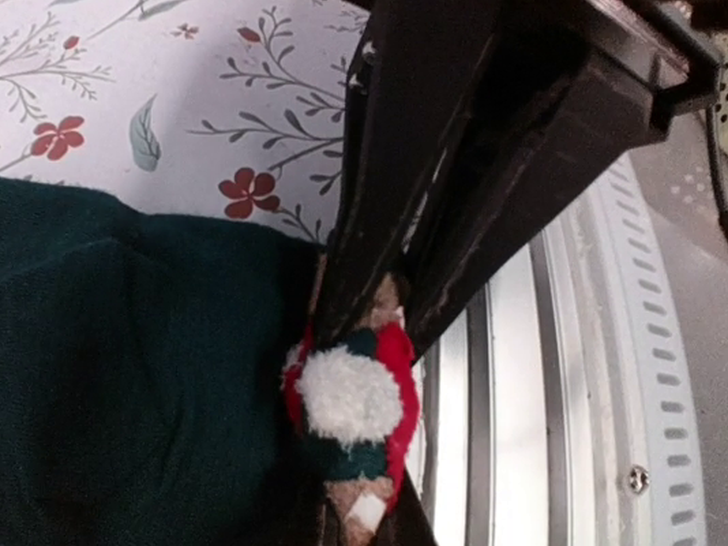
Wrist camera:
Q1. Quick one: lateral offset from the jaws to the dark teal-green knitted socks at pixel (87, 376)? Use millimetres.
A1. Left 50 millimeters

Q2. need to line up on the red-and-white fluffy pompom at pixel (349, 395), how much each way
Use millimetres.
A2. Left 1 millimeter, up 31 millimeters

Q3. How far is the dark teal-green knitted socks at pixel (87, 376) from where the picture was taken? Use millimetres.
A3. 75 millimeters

